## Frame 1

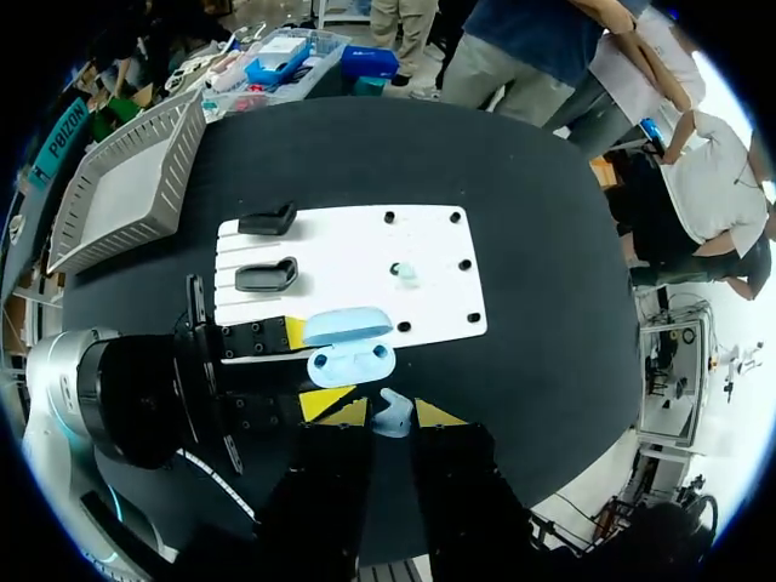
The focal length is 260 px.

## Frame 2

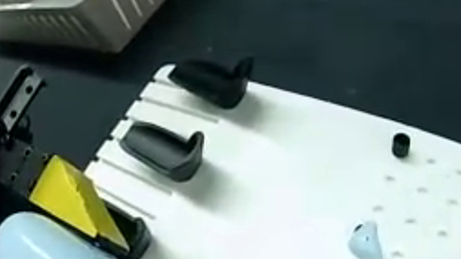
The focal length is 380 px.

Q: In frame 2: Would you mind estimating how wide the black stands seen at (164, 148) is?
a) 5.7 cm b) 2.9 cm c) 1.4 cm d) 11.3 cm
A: b
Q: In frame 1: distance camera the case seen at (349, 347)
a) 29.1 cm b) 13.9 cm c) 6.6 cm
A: b
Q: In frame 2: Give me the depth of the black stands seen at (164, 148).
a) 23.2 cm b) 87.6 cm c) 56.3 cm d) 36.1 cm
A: a
